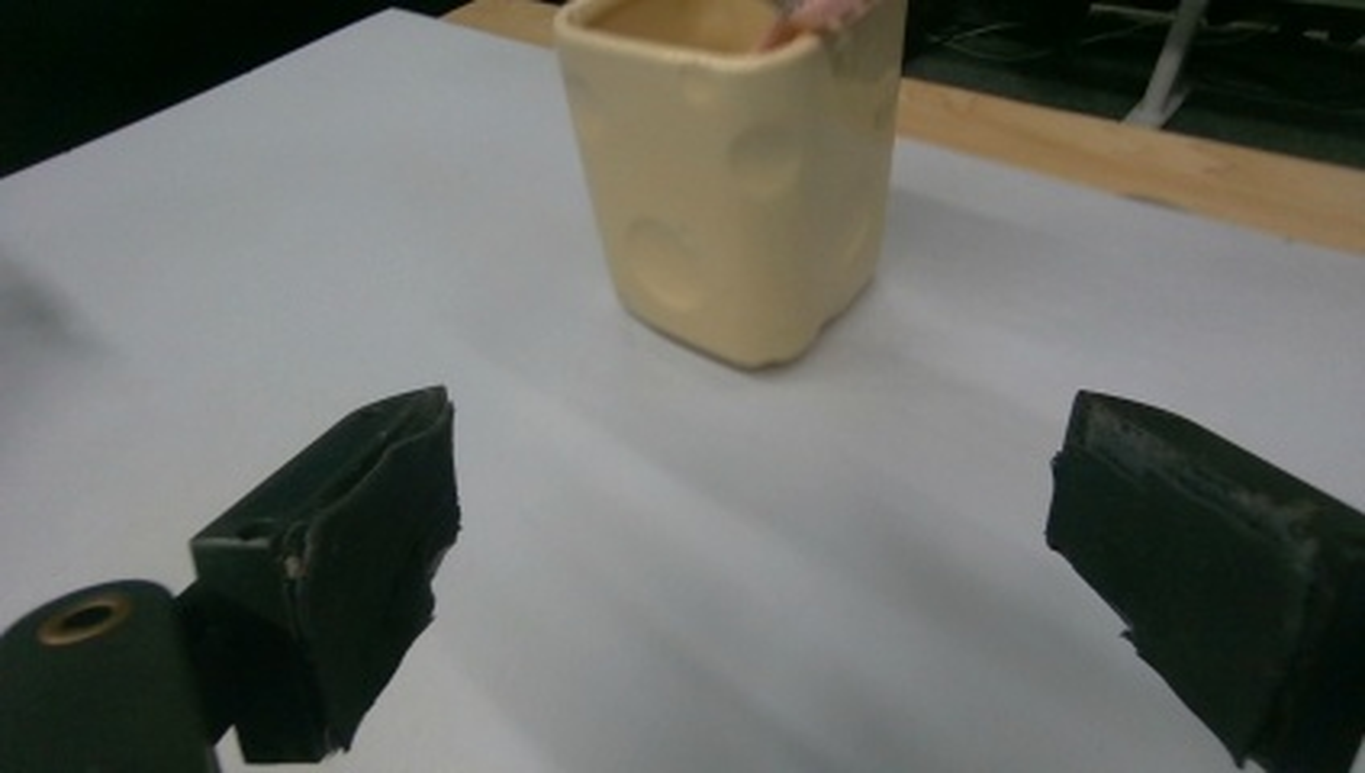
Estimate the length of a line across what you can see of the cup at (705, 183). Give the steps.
Real size ≈ 9.6 cm
Edges: (587, 183), (886, 183)
Apparent size = 886 - 587 = 299 px
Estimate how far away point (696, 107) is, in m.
0.172
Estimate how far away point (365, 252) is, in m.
0.323
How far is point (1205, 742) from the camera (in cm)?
15.4
